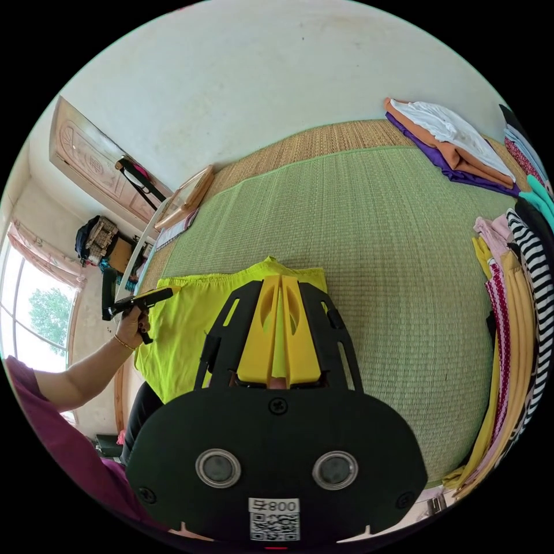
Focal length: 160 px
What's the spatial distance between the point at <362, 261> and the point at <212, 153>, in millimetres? The actual distance between the point at <362, 261> and the point at <212, 153> is close to 1097 mm.
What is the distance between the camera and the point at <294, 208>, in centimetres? Looking through the camera, the point at <294, 208> is about 43.5 cm away.
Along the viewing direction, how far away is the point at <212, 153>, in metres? The distance between the lens and the point at <212, 153> is 0.784 m.
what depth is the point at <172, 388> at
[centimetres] The estimated depth of the point at <172, 388> from the camera is 34.1 cm.
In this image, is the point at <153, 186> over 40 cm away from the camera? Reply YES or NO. YES
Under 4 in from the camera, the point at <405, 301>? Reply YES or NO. NO
